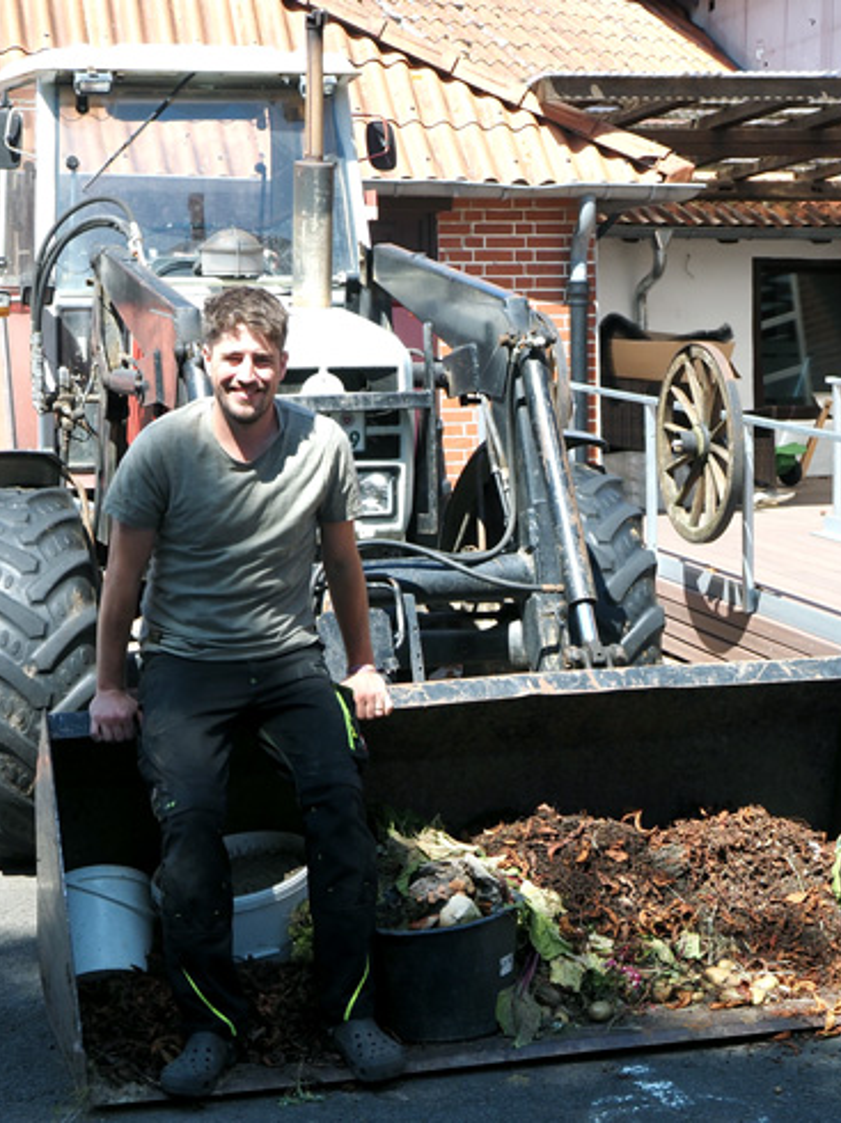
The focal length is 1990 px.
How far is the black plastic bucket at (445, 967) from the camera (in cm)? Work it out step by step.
Endpoints: (373, 976), (515, 976)
Real size ≈ 31.2 cm
Size in the image = 515 − 373 = 142 px
Distance from the camera = focal length × real size / size in the image = 1990 × 31.2 / 142 = 437.2 cm
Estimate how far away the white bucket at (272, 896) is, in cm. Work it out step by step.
Endpoints: (264, 831), (273, 958)
Real size ≈ 29.2 cm
Size in the image = √((273 − 264)² + (958 − 831)²) = 127 px
Distance from the camera = focal length × real size / size in the image = 1990 × 29.2 / 127 = 457.5 cm
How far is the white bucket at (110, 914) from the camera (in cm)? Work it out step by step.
Endpoints: (108, 865), (108, 973)
Real size ≈ 24.4 cm
Size in the image = 973 − 865 = 108 px
Distance from the camera = focal length × real size / size in the image = 1990 × 24.4 / 108 = 449.6 cm
